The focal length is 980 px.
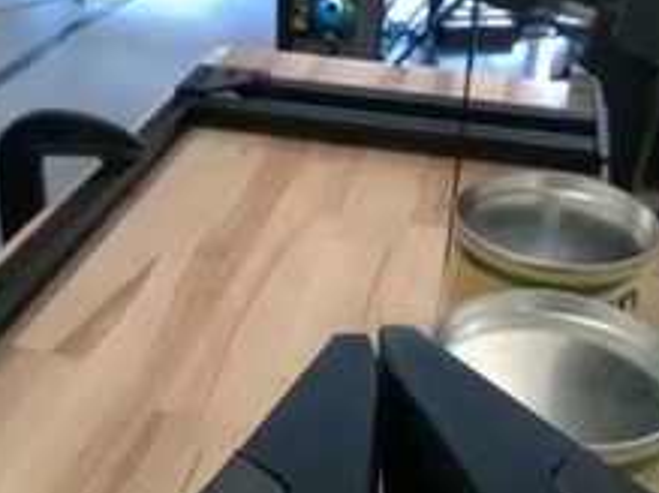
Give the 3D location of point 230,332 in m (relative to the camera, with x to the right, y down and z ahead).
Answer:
(-0.053, 0.044, 0.513)

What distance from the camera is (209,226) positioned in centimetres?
61.0

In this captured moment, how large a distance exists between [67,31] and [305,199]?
316.5cm

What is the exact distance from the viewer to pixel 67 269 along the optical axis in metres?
0.56

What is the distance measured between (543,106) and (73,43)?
2.94 m

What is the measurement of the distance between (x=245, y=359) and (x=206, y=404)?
0.131ft

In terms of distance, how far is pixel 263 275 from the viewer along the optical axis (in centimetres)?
56.3

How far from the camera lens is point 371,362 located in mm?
97

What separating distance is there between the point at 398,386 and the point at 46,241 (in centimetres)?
49.7

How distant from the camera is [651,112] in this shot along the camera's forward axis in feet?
1.19

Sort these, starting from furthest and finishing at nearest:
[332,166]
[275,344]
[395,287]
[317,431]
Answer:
[332,166] → [395,287] → [275,344] → [317,431]

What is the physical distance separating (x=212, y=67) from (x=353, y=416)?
2.461 ft

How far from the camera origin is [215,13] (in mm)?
3818

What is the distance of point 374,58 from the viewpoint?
2102 mm

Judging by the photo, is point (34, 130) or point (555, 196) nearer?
point (555, 196)

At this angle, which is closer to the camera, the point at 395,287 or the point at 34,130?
the point at 395,287

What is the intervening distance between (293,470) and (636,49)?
28.4 centimetres

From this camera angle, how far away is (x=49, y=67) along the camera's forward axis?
3214 millimetres

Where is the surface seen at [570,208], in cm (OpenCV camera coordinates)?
(8.1, -1.3, 33.4)

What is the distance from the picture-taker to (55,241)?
0.56 m

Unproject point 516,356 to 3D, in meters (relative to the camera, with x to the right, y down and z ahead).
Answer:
(0.049, 0.029, 0.265)

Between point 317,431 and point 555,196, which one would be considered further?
point 555,196

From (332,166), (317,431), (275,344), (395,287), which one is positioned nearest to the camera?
(317,431)
